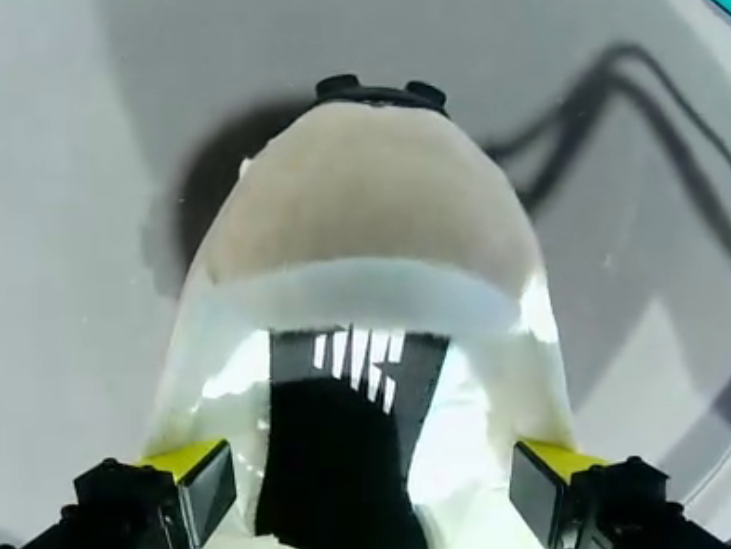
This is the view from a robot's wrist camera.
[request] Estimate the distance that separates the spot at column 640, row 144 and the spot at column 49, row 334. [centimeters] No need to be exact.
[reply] Estimated: 32 cm.
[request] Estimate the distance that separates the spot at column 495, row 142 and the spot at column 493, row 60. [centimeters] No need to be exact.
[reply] Estimated: 4 cm.
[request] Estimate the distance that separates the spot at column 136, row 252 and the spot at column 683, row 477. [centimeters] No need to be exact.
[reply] Estimated: 43 cm.
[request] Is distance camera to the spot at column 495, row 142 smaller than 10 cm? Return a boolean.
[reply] False
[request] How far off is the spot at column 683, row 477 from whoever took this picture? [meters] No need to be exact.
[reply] I'd estimate 0.23 m.
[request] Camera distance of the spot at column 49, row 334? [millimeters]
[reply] I'd say 155 mm.
